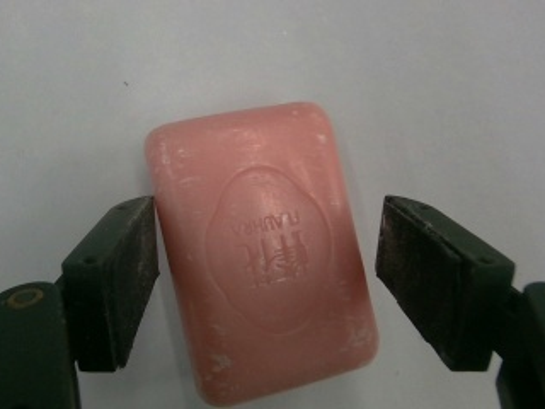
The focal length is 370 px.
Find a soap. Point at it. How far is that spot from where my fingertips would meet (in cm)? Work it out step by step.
Where the fingertips would meet: at (268, 225), depth ≈ 11.2 cm
Soap: at (254, 210), depth ≈ 9.3 cm
Forward = object depth - fingertip depth = 9.3 - 11.2 = -1.9 cm
Right of the fingertips ≈ -0.5 cm
Down from the fingertips ≈ -0.5 cm
Straight-line distance = √(forward² + right² + down²) = √((-1.9)² + (-0.5)² + (-0.5)²) = 2.0 cm
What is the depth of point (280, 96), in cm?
12.6
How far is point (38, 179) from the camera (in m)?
0.115
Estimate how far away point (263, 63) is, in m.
0.126
